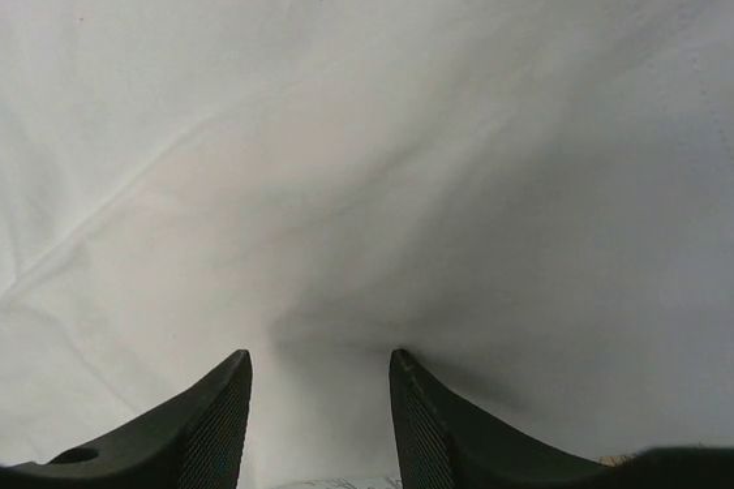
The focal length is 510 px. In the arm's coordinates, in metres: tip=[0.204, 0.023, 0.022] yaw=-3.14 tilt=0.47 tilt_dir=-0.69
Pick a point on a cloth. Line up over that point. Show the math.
Cloth: pixel (321, 172)
Going straight down, the gripper lands at: (334, 335)
Offset right in the image: about -0.004 m
Offset up in the image: about 0.052 m
Image right, in the arm's axes = (cos(yaw), sin(yaw)) = (cos(-3.14), sin(-3.14)) = (-1.000, -0.002)
Image up, in the arm's axes = (-sin(yaw), cos(yaw)) = (0.002, -1.000)
Move = offset right * image right + offset up * image up = -0.004 * (-1.000, -0.002) + 0.052 * (0.002, -1.000) = (0.004, -0.052) m
Target = tip + move = (0.204, 0.023) + (0.004, -0.052) = (0.208, -0.029) m
Length of the move = sqrt(0.004^2 + (-0.052)^2) = 0.052 m
Lined up to begin with (within 0.02 m)? 0.052 >= 0.02, so no
